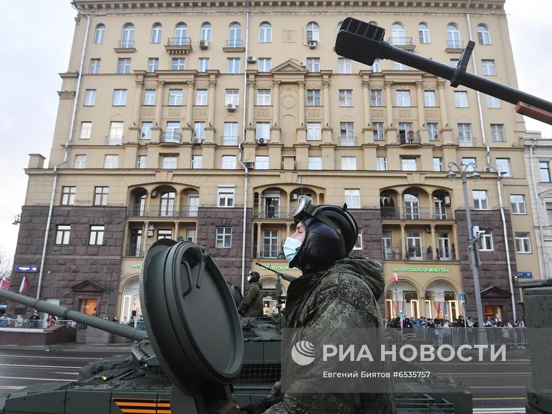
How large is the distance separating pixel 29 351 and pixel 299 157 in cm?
1982

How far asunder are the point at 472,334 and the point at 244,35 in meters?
27.4

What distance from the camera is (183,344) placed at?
1787mm

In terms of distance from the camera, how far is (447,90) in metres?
30.5

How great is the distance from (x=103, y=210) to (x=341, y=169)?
17.0 metres

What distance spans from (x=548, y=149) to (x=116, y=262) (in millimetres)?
32119

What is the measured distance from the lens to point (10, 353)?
16.6 metres

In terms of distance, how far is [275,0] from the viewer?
32.3 metres

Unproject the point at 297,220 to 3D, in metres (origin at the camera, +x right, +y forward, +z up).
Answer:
(0.13, 2.29, -0.08)

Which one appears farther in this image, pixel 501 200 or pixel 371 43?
pixel 501 200

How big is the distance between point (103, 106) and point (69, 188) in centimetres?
720

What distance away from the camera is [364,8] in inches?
1285

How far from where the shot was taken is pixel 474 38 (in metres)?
32.5

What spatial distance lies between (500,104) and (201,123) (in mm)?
23271

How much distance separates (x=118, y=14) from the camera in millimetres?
32964

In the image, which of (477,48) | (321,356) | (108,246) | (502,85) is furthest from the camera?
(477,48)

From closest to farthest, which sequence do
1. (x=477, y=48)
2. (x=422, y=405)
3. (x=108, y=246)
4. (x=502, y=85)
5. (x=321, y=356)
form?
(x=321, y=356) → (x=502, y=85) → (x=422, y=405) → (x=108, y=246) → (x=477, y=48)

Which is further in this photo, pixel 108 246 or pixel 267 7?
pixel 267 7

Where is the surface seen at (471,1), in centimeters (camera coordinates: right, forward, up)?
(1608, 3205, 1693)

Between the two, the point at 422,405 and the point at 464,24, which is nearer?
the point at 422,405

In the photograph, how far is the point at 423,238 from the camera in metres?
27.9

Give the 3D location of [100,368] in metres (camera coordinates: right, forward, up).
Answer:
(-3.04, 6.69, -2.80)

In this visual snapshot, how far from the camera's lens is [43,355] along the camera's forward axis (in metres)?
16.2
